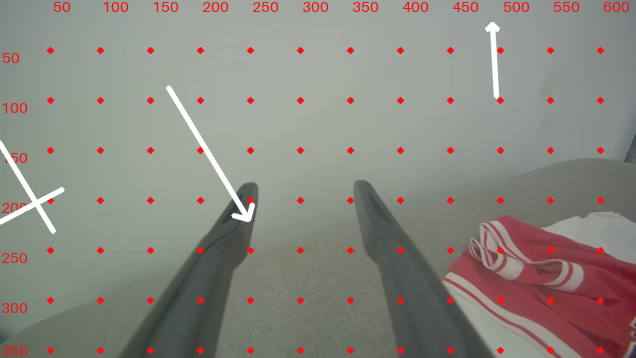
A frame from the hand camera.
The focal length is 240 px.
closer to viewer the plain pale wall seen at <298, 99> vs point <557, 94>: the plain pale wall seen at <298, 99>
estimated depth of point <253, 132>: 44 cm
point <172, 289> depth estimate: 6 cm
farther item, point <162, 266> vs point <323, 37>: point <162, 266>
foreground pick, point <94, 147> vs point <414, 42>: point <94, 147>
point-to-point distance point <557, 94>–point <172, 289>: 88 cm
